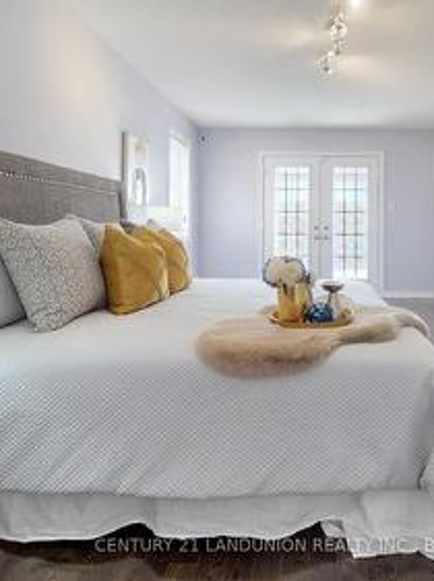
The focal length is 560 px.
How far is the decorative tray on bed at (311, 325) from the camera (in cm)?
197.3
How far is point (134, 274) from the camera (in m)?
2.426
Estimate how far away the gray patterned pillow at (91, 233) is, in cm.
265.7
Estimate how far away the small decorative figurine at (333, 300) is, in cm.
213.0
